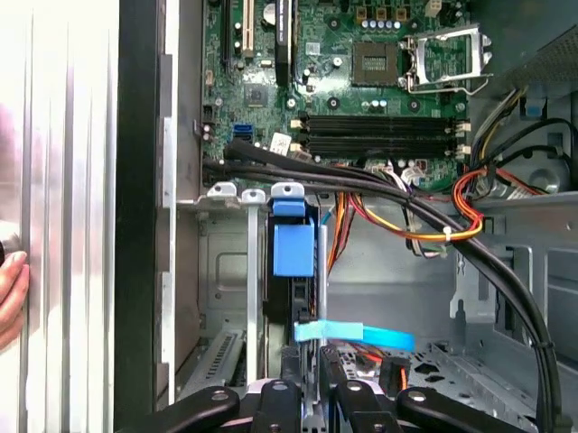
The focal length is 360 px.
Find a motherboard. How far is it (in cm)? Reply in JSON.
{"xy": [331, 103], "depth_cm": 33.1}
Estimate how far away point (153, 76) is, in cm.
17.0
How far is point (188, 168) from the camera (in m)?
0.291
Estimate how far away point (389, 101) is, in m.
0.333
